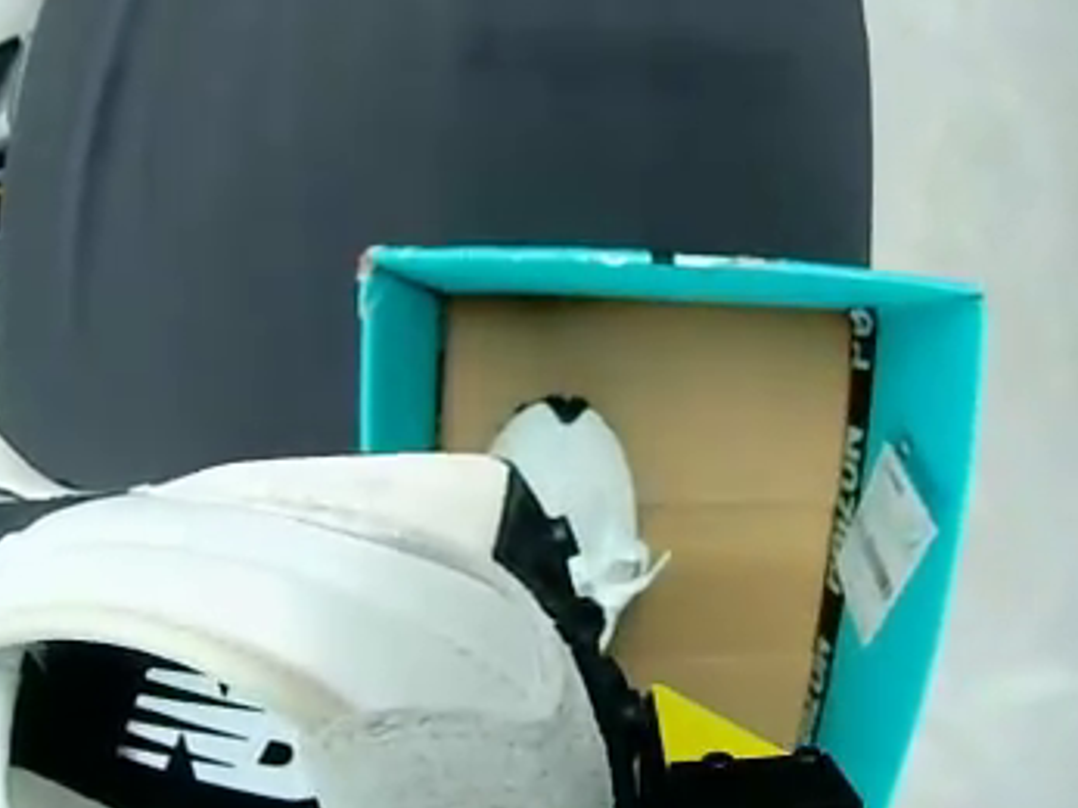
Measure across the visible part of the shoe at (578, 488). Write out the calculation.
Actual size: about 12.2 cm
Opposite edges: (529, 404), (639, 592)
Apparent size = sqrt((639 - 529)^2 + (592 - 404)^2) = 218 px
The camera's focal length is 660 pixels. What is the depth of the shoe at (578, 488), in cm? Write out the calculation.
Depth = focal length * actual size / apparent size = 660 * 12.2 / 218 = 36.9 cm
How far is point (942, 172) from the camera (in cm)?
116.1
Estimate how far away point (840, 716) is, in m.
0.400
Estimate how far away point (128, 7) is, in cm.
33.9
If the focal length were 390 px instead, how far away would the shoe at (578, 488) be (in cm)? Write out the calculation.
Depth = focal length * actual size / apparent size = 390 * 12.2 / 218 = 21.8 cm
